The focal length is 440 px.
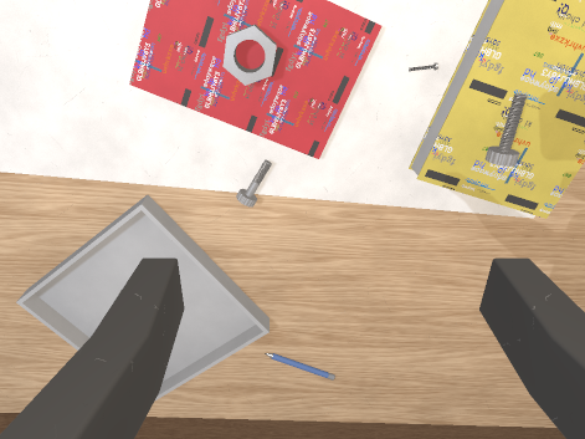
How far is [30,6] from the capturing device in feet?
1.12

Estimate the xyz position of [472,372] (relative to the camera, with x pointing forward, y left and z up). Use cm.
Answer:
(54.3, -21.9, -18.6)

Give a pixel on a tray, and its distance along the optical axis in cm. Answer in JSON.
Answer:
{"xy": [111, 269], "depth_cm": 45.4}

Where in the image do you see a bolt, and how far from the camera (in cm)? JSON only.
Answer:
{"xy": [253, 185], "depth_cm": 40.5}

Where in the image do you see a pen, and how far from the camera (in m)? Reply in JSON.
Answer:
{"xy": [301, 366], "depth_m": 0.521}

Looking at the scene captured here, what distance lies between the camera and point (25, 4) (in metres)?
0.34

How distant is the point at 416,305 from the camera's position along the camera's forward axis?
0.49m

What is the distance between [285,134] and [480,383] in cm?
40.1

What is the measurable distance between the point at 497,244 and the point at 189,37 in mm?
358

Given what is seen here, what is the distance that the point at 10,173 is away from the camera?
0.41m

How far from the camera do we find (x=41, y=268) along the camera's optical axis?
0.45 meters

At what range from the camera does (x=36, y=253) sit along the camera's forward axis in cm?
44.6

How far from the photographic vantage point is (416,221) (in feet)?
1.46

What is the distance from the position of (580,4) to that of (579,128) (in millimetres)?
98

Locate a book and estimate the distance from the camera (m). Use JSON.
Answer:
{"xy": [275, 103], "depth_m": 0.374}

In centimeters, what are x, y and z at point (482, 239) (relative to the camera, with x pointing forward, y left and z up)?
(45.8, -19.4, -2.0)

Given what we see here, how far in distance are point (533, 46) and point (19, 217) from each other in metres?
0.48

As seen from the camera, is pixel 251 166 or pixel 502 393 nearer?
pixel 251 166

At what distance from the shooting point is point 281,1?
0.34 m

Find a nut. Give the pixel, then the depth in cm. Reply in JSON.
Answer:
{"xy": [241, 70], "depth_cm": 34.2}
